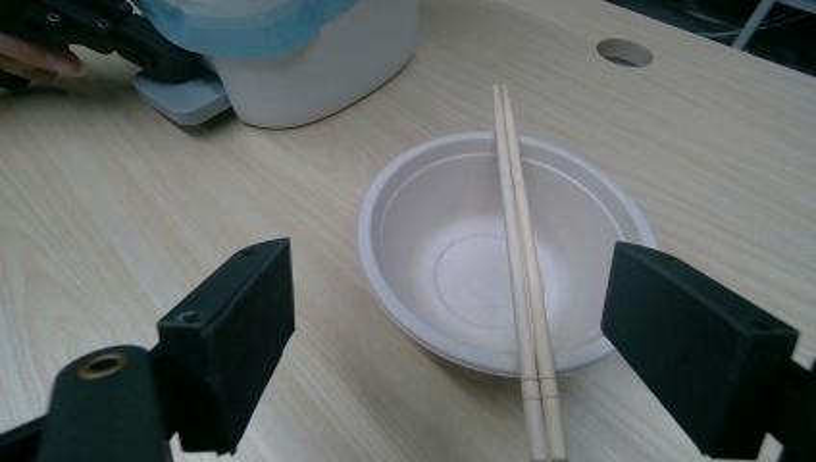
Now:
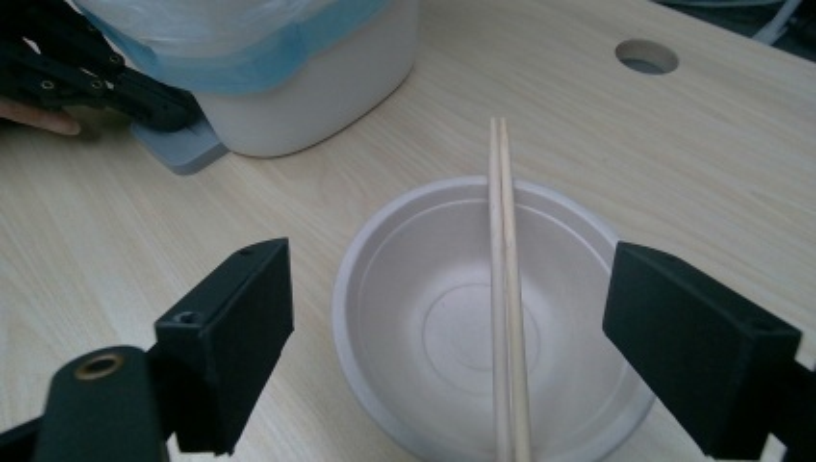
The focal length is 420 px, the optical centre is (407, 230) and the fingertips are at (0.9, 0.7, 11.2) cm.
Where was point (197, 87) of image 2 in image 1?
[216, 51]
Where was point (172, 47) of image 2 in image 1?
[202, 5]
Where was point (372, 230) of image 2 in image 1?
[386, 178]
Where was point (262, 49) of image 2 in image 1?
[286, 11]
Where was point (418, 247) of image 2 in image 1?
[431, 196]
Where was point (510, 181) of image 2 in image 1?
[516, 138]
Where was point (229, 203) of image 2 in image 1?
[243, 167]
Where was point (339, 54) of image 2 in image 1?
[351, 28]
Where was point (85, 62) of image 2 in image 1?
[95, 6]
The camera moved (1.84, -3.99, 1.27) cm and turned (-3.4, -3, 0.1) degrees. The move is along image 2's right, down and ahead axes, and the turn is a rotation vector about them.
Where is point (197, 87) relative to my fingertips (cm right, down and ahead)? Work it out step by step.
In image 1: (216, 51)
Lens distortion: small
Without the rotation = (216, 51) rotated by (3.4, 3, -0.1) degrees = (237, 26)
Disparity in y = 26 - 87 = -61 px
Pixels from centre = 26 - 230 = -204 px
Depth = (focal length * move down - pixels from centre * move ahead) / disparity = (420 * (-3.99) - (-204) * 1.27) / (-61) = (-1675.8 - (-259.08)) / (-61) = -1416.72 / (-61) = 23.2 cm
Right of the camera ~ -11.7 cm
Down from the camera ~ -8.0 cm
From the fingertips = (right, down, depth) - fingertips = (-11.7, -8.0, 23.2) - (0.9, 0.7, 11.2) = (-12.6, -8.7, 12.0) cm
If I closed now, would that point be between the fingertips? no
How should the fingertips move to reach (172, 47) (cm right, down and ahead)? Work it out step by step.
In image 1: (202, 5)
Lens distortion: small
Without the rotation = (202, 5) rotated by (3.4, 3, -0.1) degrees = (222, -22)
Disparity in y = -22 - 47 = -69 px
Pixels from centre = -22 - 230 = -252 px
Depth = (focal length * move down - pixels from centre * move ahead) / disparity = (420 * (-3.99) - (-252) * 1.27) / (-69) = (-1675.8 - (-320.04)) / (-69) = -1355.76 / (-69) = 19.6 cm
Right of the camera ~ -11.1 cm
Down from the camera ~ -8.7 cm
From the fingertips = (right, down, depth) - fingertips = (-11.1, -8.7, 19.6) - (0.9, 0.7, 11.2) = (-12.0, -9.4, 8.4) cm
If I closed now, would that point be between the fingertips? no
